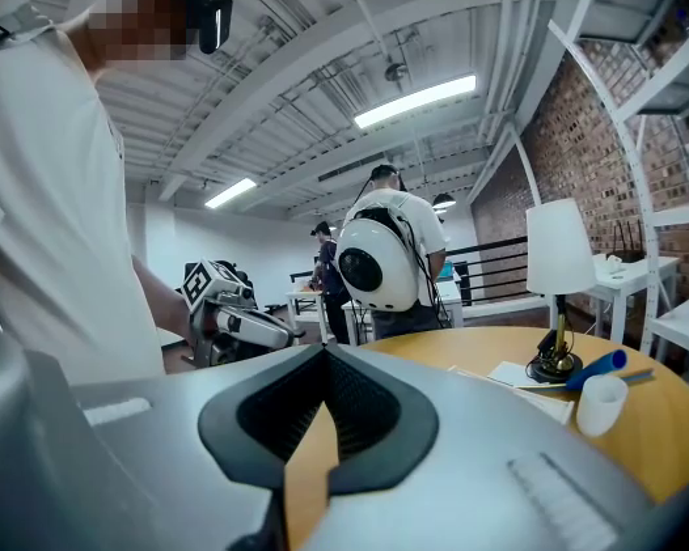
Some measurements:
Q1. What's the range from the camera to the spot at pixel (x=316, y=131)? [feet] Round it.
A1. 8 feet.

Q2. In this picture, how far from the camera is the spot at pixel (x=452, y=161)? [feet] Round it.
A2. 12 feet.

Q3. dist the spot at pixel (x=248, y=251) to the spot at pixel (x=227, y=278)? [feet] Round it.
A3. 15 feet.

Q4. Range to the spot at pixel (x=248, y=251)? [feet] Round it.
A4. 14 feet.

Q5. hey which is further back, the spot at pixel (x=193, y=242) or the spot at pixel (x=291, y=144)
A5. The spot at pixel (x=193, y=242).

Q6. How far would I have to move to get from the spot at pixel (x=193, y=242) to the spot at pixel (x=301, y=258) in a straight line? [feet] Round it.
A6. 9 feet.

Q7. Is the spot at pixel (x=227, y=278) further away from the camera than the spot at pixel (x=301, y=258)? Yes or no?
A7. No.

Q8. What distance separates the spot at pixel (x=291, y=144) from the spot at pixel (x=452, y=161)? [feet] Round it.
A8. 12 feet.

